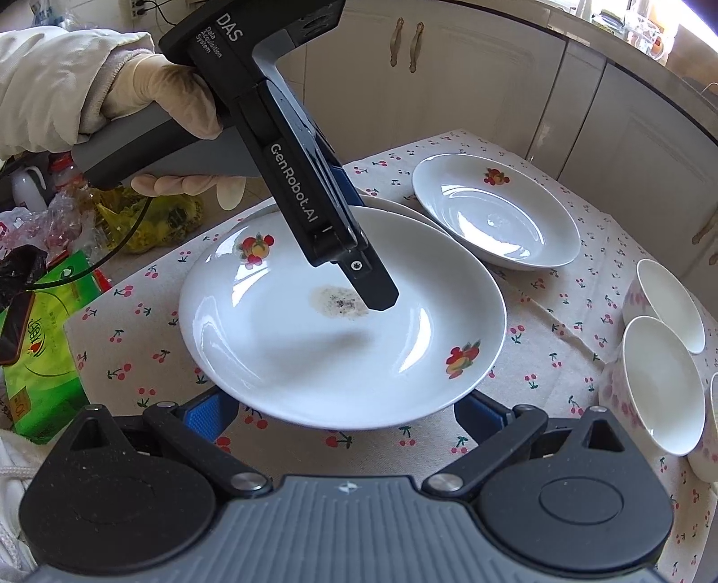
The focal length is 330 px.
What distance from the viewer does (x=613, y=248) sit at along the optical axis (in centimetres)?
32.1

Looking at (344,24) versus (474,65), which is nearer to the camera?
(474,65)

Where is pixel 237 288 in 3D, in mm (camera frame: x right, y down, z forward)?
(-56, -10, 165)

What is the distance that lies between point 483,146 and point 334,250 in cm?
43.9

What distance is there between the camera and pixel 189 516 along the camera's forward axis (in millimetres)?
43

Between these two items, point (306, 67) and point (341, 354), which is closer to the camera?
point (341, 354)

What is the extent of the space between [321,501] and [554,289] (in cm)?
29.2

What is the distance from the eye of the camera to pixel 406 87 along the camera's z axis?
70.5 centimetres

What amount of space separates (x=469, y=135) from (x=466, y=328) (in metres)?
0.440

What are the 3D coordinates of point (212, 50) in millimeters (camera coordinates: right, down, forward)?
(-57, -109, 101)

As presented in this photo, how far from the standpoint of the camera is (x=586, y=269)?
0.284 m

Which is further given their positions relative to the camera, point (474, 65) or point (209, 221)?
point (209, 221)

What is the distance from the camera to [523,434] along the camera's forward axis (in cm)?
7.3

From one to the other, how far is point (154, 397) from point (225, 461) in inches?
5.75

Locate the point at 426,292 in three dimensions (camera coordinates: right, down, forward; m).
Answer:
(0.042, -0.008, 0.175)

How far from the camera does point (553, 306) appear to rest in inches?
9.85

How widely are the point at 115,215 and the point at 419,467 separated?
109.0cm

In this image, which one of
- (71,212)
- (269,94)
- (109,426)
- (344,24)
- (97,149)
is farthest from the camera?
(71,212)

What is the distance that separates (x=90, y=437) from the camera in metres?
0.065

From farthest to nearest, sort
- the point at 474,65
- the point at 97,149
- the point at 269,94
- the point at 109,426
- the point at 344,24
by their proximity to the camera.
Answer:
1. the point at 344,24
2. the point at 474,65
3. the point at 97,149
4. the point at 269,94
5. the point at 109,426

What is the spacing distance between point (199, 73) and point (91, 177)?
0.323ft

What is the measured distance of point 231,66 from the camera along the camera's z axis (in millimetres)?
106

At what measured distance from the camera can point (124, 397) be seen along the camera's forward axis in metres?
0.170
